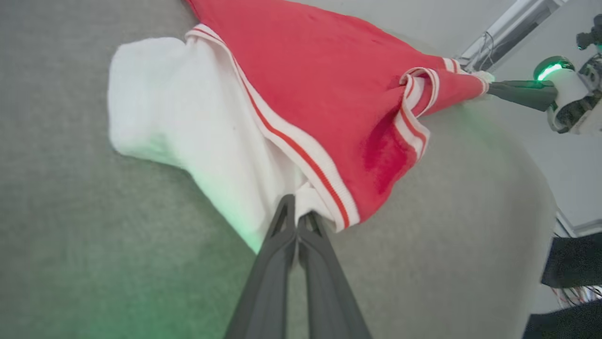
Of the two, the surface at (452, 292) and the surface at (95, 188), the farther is the surface at (452, 292).
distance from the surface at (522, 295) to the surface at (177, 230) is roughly 29 centimetres
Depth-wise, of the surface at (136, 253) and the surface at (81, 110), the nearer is the surface at (136, 253).
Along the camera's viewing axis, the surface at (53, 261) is 9 centimetres out.
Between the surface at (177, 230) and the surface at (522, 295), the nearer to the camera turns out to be the surface at (177, 230).
